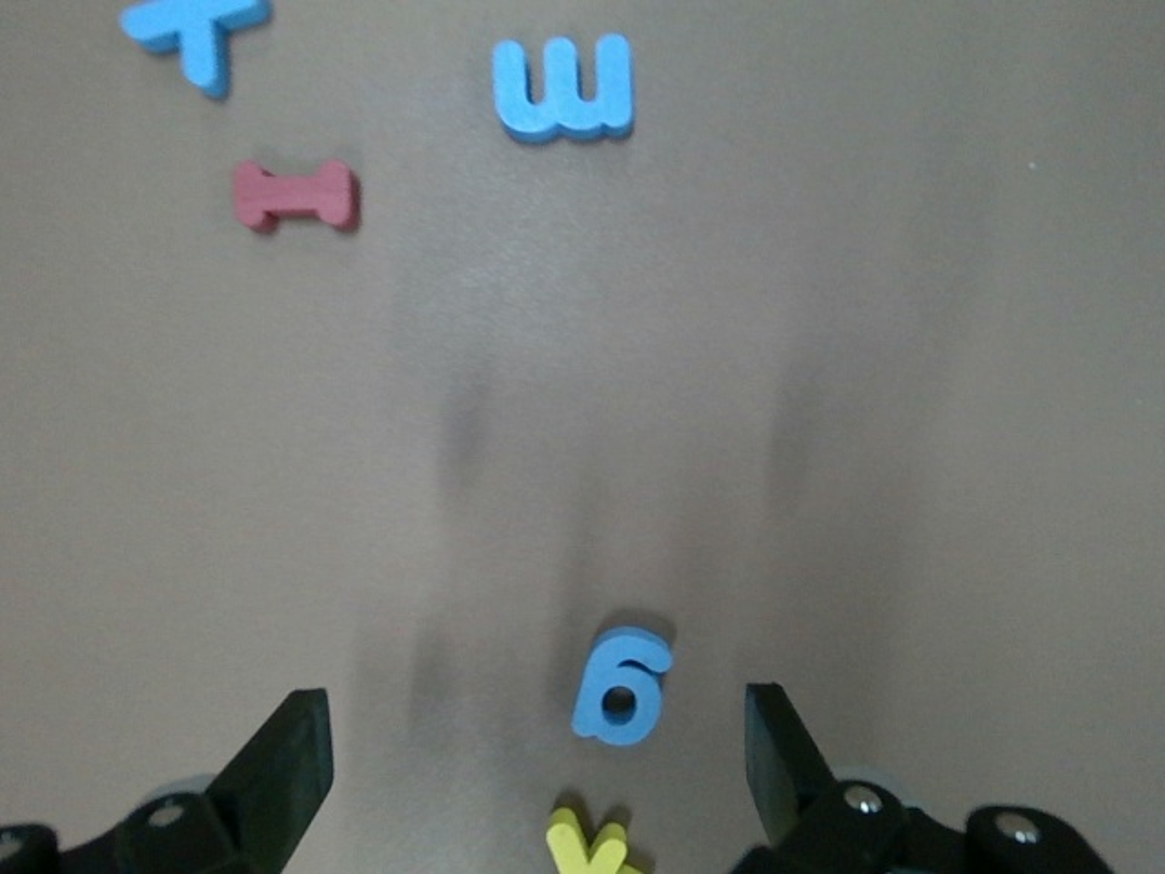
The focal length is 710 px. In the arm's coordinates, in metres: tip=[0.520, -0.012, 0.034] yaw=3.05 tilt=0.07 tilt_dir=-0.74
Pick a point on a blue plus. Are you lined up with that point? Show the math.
Blue plus: pixel (201, 31)
Spot straight below the gripper: (555, 636)
Error right in the picture ~ -0.091 m
Error up in the picture ~ 0.167 m
Picture right, in the arm's axes = (cos(yaw), sin(yaw)) = (cos(3.05), sin(3.05)) = (-0.996, 0.091)
Picture up, in the arm's axes = (-sin(yaw), cos(yaw)) = (-0.091, -0.996)
Move = error right * picture right + error up * picture up = -0.091 * (-0.996, 0.091) + 0.167 * (-0.091, -0.996) = (0.075, -0.175) m
New position = tip + move = (0.520, -0.012) + (0.075, -0.175) = (0.595, -0.187) m
Length of the move = sqrt(0.075**2 + (-0.175)**2) = 0.190 m
Lined up (within 0.02 m)? 0.190 >= 0.02, so no
